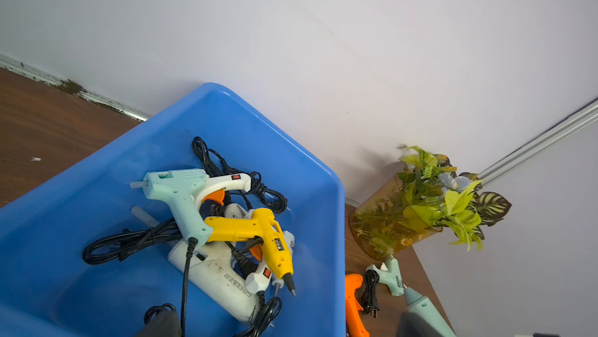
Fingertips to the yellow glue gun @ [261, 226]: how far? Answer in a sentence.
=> The gap is 241 mm.
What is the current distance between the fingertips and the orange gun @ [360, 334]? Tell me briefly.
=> roughly 389 mm
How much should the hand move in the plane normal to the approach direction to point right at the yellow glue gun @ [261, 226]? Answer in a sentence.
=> The gripper should go 32 mm to the left and 112 mm down.
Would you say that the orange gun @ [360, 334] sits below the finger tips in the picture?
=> Yes.
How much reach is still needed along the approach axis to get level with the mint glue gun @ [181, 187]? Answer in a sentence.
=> It's 213 mm.
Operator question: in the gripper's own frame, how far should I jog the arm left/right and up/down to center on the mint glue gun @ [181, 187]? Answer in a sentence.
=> The sideways and vertical offset from the gripper's axis to the mint glue gun @ [181, 187] is 137 mm to the left and 55 mm down.
